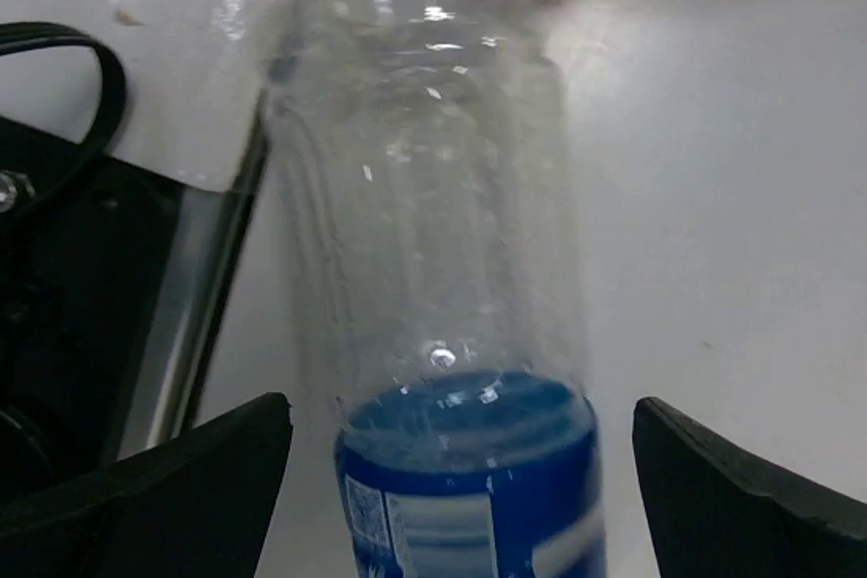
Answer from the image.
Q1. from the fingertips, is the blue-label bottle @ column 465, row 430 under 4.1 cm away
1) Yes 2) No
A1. 1) Yes

